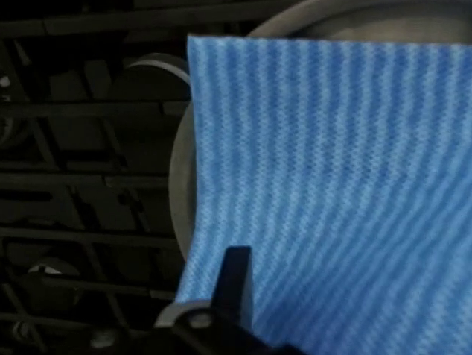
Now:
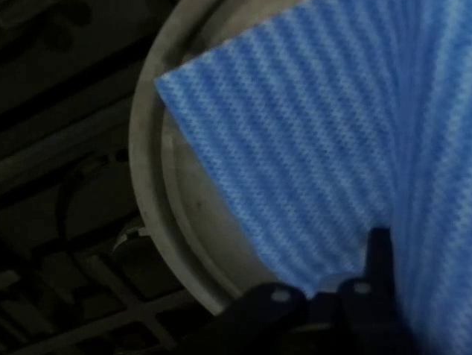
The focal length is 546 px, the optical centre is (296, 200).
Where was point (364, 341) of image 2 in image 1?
on the gripper
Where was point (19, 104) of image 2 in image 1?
out of view
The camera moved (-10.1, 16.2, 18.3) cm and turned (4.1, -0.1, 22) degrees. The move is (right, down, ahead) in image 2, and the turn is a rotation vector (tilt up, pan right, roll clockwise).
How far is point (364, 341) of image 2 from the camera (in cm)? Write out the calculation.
In image 1: it moves with the camera, so can't triangulate
Estimated depth ~ 9.9 cm
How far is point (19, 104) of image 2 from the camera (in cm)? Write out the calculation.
In image 1: out of view, so can't triangulate
Estimated depth ~ 25.1 cm
